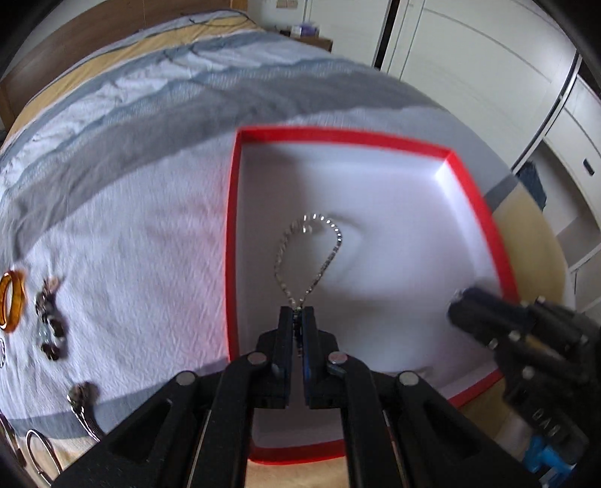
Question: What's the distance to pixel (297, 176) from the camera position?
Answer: ~18 centimeters

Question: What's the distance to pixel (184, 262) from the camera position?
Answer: ~14 centimeters

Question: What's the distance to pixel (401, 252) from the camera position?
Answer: ~16 centimeters

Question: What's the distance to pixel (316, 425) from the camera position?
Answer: ~11 centimeters

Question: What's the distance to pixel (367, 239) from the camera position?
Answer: ~16 centimeters

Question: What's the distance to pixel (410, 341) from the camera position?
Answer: ~13 centimeters

